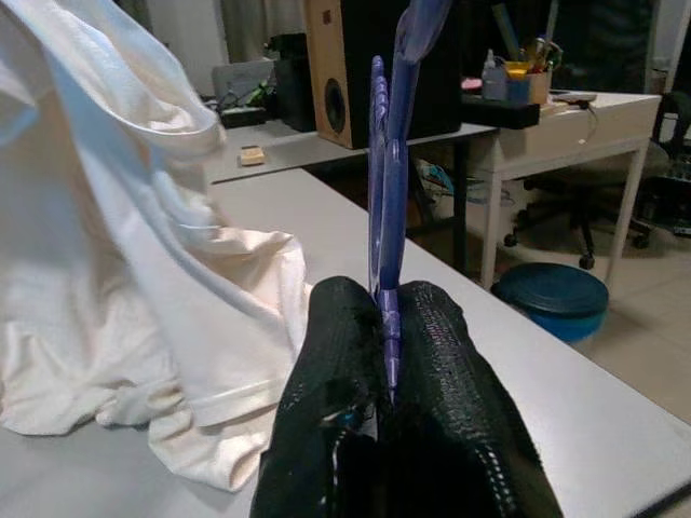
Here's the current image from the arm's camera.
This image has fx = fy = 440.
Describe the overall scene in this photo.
A dark gripper holds a purple plastic item above a pale tabletop, with a crumpled cream-colored cloth on the left. Behind it are more desks, a large speaker with a wooden front, and a cluster of pens and other desk supplies. A blue bin with a dark lid sits on the tiled floor at the right.
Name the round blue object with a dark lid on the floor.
It looks like a lidded bin.
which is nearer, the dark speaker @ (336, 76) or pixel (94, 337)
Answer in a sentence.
Measured from the camera, the closer of the dark speaker @ (336, 76) and pixel (94, 337) is pixel (94, 337).
